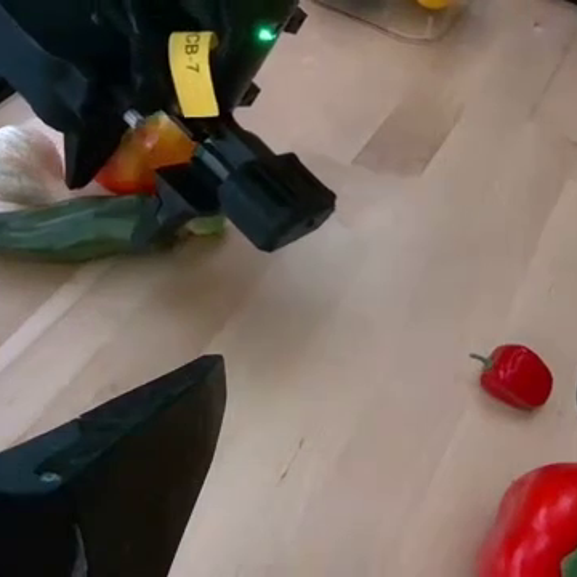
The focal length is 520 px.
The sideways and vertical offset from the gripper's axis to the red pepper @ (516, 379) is 74 mm to the right and 79 mm down.
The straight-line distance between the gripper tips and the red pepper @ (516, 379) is 180 mm.
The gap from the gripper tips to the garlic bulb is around 293 mm.
